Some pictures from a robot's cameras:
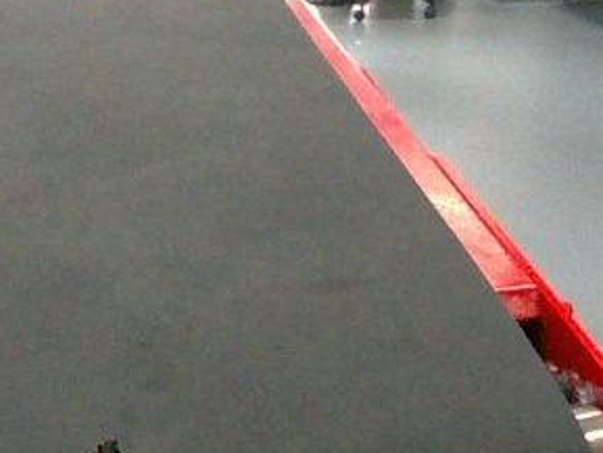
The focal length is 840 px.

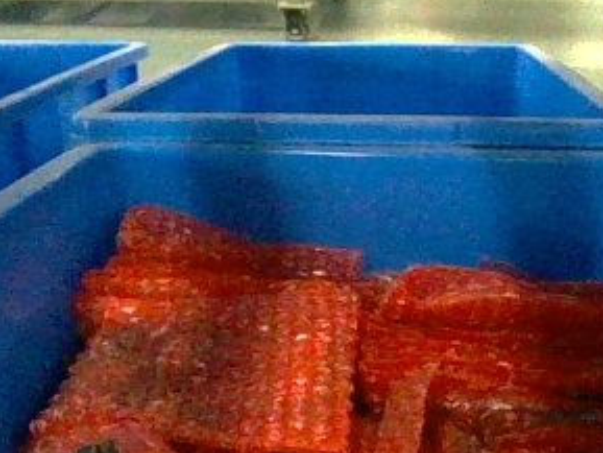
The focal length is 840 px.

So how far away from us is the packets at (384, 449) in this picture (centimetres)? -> 33.4cm
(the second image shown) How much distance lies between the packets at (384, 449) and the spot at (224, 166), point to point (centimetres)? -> 22.8cm
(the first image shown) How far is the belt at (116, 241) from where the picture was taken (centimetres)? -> 61.9cm
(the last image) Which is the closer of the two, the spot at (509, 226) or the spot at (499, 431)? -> the spot at (499, 431)
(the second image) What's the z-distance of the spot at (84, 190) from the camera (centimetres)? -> 47.8cm
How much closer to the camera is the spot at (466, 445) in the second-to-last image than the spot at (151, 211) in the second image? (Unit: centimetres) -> 6.5cm
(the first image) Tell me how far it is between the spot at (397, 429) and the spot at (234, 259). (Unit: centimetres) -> 20.6cm
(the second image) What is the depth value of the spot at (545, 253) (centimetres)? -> 50.0cm
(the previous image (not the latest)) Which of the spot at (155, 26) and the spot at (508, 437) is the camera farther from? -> the spot at (155, 26)
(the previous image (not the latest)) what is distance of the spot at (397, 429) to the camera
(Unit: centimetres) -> 42.7cm
